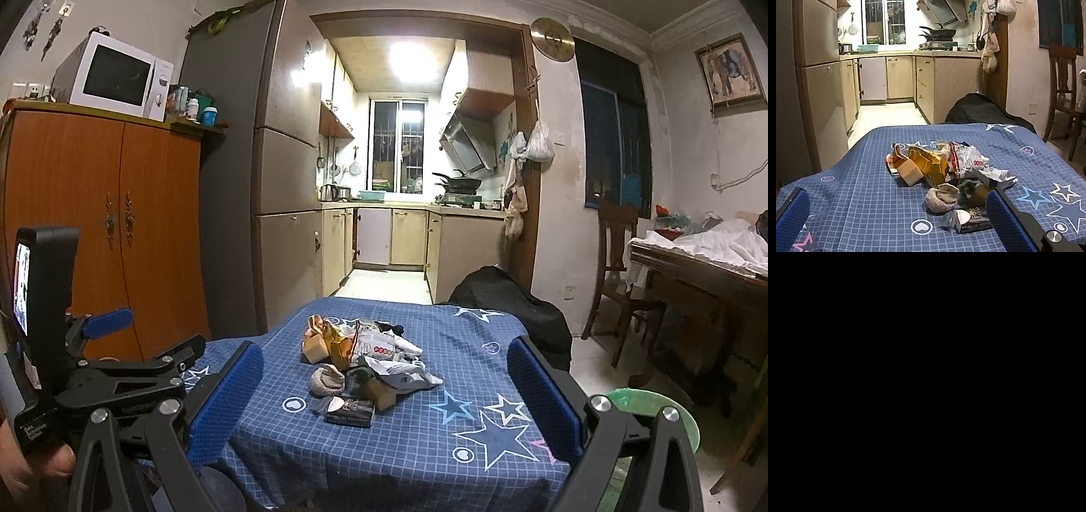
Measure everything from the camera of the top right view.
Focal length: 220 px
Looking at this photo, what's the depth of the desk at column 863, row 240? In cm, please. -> 30.5 cm
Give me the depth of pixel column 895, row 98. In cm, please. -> 340.9 cm
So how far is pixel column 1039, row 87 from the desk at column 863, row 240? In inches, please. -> 77.3 in
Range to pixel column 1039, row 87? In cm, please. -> 183.1 cm
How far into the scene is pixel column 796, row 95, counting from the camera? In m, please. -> 0.861 m
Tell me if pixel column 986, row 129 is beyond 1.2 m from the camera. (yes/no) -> no
